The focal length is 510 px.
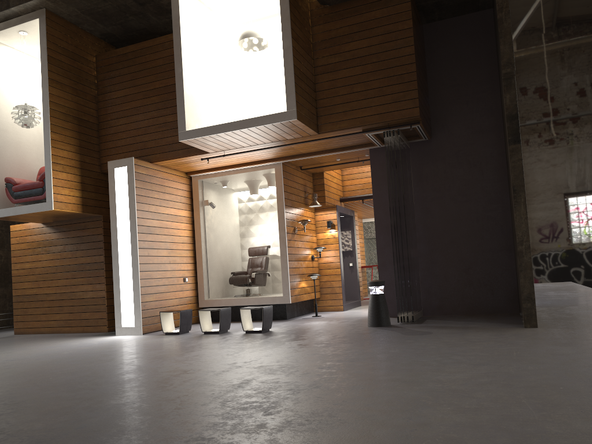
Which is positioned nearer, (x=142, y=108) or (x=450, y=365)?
(x=450, y=365)

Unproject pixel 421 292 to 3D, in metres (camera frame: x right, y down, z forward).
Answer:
(2.18, 0.77, 8.87)

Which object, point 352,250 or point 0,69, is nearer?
point 0,69

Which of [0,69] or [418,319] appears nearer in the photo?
[418,319]

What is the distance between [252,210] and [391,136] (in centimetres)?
467

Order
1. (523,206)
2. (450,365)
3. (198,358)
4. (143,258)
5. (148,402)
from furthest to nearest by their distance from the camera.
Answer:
(143,258) → (523,206) → (198,358) → (450,365) → (148,402)

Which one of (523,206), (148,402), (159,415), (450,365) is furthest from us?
(523,206)

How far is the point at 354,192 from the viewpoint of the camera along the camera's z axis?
12451 millimetres

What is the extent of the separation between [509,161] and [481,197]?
172cm

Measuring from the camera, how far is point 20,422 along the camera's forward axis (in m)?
3.39

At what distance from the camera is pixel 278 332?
25.7 ft

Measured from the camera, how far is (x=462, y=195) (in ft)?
28.4

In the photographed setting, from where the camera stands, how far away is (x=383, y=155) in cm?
918

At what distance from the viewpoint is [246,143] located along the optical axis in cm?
841

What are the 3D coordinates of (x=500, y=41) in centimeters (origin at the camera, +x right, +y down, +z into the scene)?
(257, -260, 645)

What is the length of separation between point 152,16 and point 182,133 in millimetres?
2939

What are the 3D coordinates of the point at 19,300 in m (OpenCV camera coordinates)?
(-5.68, 1.08, 10.52)

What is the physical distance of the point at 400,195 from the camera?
8.06m

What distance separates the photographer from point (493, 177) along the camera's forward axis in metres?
8.48

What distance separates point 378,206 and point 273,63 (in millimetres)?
3224

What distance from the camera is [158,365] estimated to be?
212 inches

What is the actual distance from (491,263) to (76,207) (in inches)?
286

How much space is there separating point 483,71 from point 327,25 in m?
2.74
